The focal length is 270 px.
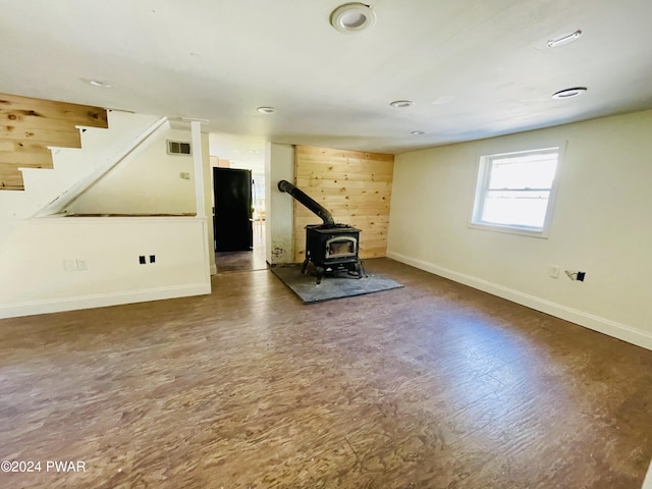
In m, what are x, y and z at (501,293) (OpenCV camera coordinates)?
(2.40, 0.68, 3.65)

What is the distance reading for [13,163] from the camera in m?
2.82

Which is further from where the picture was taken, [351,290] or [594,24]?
[351,290]

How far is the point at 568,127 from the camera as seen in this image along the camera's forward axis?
2.93m

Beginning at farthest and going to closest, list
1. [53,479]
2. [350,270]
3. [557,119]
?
[350,270] > [557,119] > [53,479]

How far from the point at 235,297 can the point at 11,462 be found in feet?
6.98

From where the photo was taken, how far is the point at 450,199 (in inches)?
171

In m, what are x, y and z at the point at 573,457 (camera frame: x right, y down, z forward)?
(1.32, 1.14, 1.43)

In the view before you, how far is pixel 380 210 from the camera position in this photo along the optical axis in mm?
5578

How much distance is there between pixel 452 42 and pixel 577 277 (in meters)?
2.95

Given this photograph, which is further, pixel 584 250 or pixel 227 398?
pixel 584 250

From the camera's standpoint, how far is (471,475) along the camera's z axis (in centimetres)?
132

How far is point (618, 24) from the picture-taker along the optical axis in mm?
1242

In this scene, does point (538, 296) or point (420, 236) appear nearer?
point (538, 296)

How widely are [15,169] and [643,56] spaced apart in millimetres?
5237

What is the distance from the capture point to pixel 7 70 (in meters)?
1.90

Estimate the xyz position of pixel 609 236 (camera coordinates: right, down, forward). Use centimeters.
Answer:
(287, -8, 271)

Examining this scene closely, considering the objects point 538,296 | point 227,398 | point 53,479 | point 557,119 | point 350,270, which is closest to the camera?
point 53,479

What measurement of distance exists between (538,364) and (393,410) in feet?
4.67

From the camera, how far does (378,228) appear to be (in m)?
5.65

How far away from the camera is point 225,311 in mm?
2992

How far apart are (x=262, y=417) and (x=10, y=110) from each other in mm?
3756

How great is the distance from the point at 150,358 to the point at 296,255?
3083 mm
